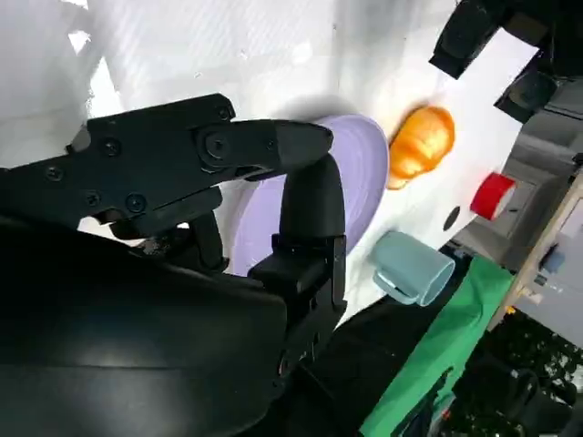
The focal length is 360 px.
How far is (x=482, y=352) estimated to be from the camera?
2.124 metres

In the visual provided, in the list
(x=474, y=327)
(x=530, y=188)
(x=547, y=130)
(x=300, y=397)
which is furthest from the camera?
(x=547, y=130)

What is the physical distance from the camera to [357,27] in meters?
0.275

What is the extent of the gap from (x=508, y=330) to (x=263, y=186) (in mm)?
4729

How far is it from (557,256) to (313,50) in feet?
7.668

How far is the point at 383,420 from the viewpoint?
0.827m

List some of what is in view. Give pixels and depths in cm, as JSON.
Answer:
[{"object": "plate", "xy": [361, 181], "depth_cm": 37.7}, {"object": "mug", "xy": [413, 268], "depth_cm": 47.7}]

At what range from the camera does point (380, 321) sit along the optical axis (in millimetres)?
982

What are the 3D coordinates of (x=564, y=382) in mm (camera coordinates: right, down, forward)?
(2925, 1735, 3797)

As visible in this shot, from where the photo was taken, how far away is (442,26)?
0.349 metres

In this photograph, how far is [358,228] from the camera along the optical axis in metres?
0.405

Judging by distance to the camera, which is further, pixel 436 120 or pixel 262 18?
pixel 436 120

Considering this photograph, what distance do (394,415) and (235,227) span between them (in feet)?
2.679

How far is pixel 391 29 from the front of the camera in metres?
0.303

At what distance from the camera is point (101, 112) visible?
18.5cm

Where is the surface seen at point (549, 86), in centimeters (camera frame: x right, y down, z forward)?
(14.7, -7.7, 20.1)

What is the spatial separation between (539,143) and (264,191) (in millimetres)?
2007

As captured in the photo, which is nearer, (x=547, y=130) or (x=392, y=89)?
(x=392, y=89)
